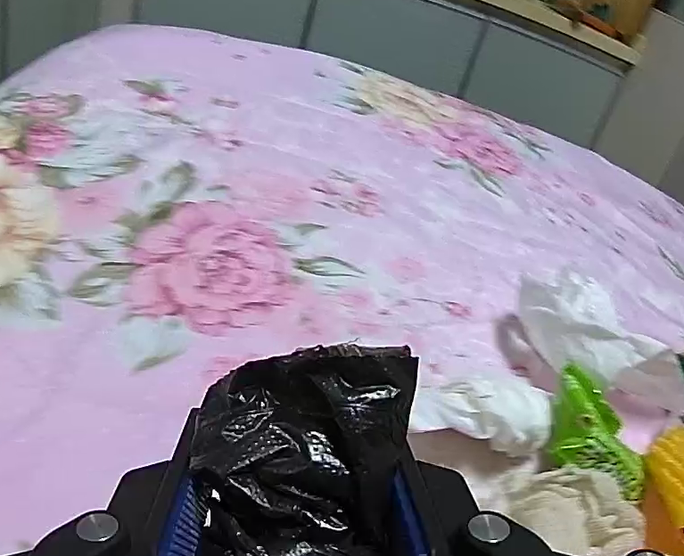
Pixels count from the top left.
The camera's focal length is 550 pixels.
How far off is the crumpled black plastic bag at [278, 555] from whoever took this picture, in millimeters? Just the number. 87
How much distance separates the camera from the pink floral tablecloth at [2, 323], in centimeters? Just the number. 17.9
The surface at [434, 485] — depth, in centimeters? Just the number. 8.9
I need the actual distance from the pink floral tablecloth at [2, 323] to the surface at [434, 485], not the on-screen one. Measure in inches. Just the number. 6.7
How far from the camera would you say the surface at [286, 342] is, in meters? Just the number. 0.217
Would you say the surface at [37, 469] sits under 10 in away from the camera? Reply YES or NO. YES
